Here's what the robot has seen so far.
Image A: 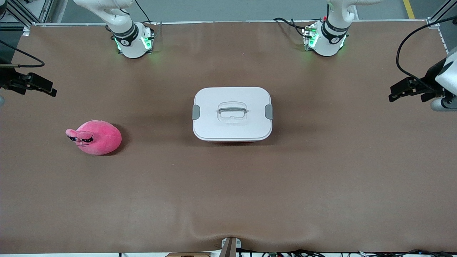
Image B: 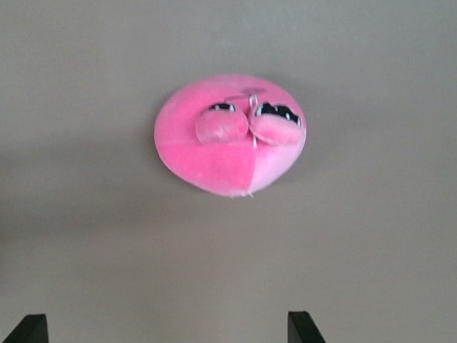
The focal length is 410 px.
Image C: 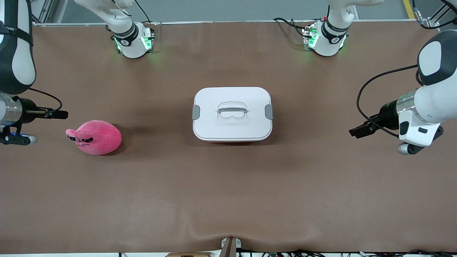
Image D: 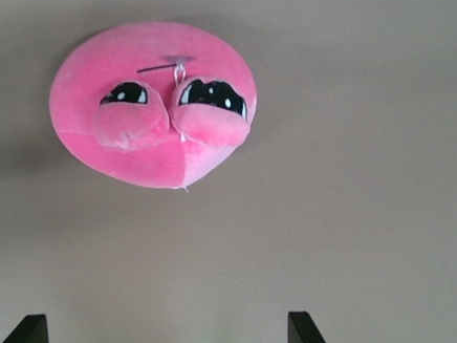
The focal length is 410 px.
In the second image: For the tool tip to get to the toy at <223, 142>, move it 42 millimeters right, 58 millimeters up and 258 millimeters forward.
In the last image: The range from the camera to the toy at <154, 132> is 256 millimeters.
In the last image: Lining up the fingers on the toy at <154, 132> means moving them 14 millimeters left and 72 millimeters up.
